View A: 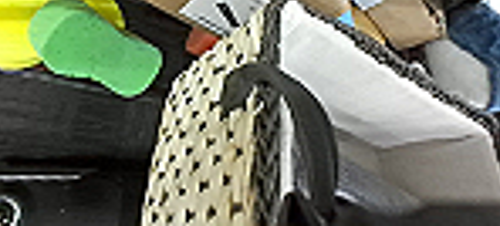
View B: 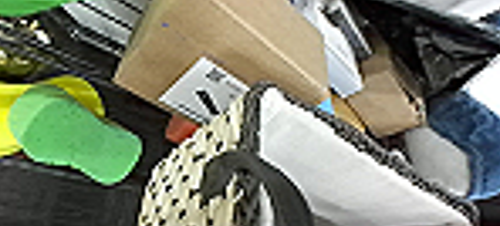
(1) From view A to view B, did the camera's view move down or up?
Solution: up
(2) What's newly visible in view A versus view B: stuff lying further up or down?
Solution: down
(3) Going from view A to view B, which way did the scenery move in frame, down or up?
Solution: down
